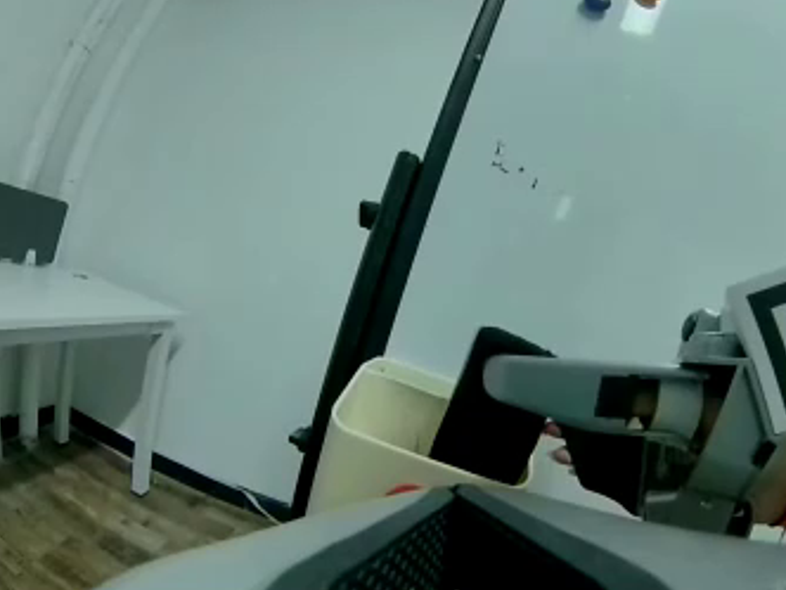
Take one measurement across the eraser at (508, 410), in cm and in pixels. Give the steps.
True size ≈ 5.4 cm
Opposite edges: (455, 389), (543, 424)
Apparent size = √((543 − 455)² + (424 − 389)²) = 95 px
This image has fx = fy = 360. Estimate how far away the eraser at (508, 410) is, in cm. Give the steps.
Distance from the camera = focal length × true size ÷ apparent size = 360 × 5.4 ÷ 95 = 20.5 cm
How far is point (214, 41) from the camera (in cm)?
112.8
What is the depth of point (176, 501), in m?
1.164
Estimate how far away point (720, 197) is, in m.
0.269
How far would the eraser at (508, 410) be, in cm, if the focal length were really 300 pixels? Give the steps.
Distance from the camera = focal length × true size ÷ apparent size = 300 × 5.4 ÷ 95 = 17.1 cm
